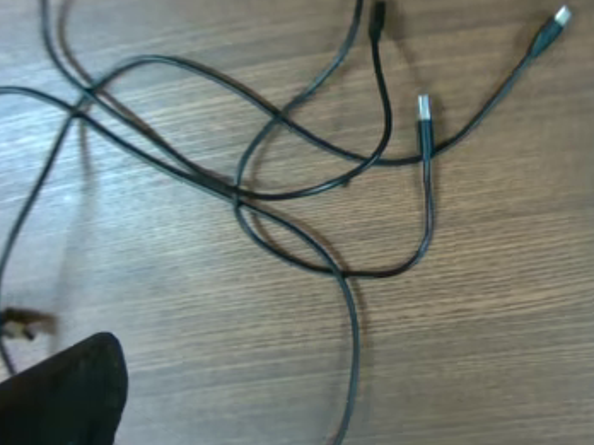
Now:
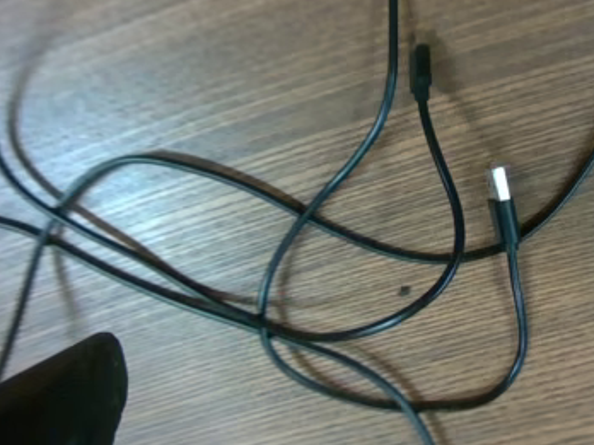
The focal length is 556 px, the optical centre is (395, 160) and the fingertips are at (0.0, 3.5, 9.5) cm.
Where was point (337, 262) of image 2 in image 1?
[297, 156]
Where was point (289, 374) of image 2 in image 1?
[250, 239]
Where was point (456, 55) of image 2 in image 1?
[406, 14]
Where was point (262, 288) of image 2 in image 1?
[237, 170]
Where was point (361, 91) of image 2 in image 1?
[332, 31]
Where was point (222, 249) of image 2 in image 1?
[212, 137]
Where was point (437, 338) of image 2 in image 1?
[365, 223]
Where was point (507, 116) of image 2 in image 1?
[437, 63]
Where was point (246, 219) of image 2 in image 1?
[233, 116]
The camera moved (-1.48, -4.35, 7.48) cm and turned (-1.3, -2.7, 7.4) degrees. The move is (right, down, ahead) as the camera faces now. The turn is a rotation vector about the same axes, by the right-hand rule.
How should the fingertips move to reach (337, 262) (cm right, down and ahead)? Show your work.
Same point in image 1: (297, 156)
Lens distortion: small
With the camera's turn undone = (297, 156) rotated by (1.3, 2.7, -7.4) degrees = (323, 154)
Parallax in y = 154 - 262 = -108 px
Pixels from centre = 154 - 160 = -6 px
Depth = (focal length · move down - pixels from centre · move ahead) / parallax = (556 · (-4.35) - (-6) · 7.48) / (-108) = (-2418.6 - (-44.88)) / (-108) = -2373.72 / (-108) = 22.0 cm
Right of the camera = (x - centre x) · depth / focal length = (337 - 395) · 22.0 / 556 = -2.3 cm
Down from the camera = (y - centre y) · depth / focal length = (262 - 160) · 22.0 / 556 = 4.0 cm
Offset = (right, down, depth) - fingertips = (-2.3, 4.0, 22.0) - (0.0, 3.5, 9.5) = (-2.3, 0.5, 12.5) cm
Between the fingers? no
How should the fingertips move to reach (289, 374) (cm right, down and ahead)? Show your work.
Same point in image 1: (250, 239)
Lens distortion: small
With the camera's turn undone = (250, 239) rotated by (1.3, 2.7, -7.4) degrees = (288, 242)
Parallax in y = 242 - 374 = -132 px
Pixels from centre = 242 - 160 = 82 px
Depth = (focal length · move down - pixels from centre · move ahead) / parallax = (556 · (-4.35) - 82 · 7.48) / (-132) = (-2418.6 - 613.36) / (-132) = -3031.96 / (-132) = 23.0 cm
Right of the camera = (x - centre x) · depth / focal length = (289 - 395) · 23.0 / 556 = -4.4 cm
Down from the camera = (y - centre y) · depth / focal length = (374 - 160) · 23.0 / 556 = 8.9 cm
Offset = (right, down, depth) - fingertips = (-4.4, 8.9, 23.0) - (0.0, 3.5, 9.5) = (-4.4, 5.4, 13.5) cm
Between the fingers? no
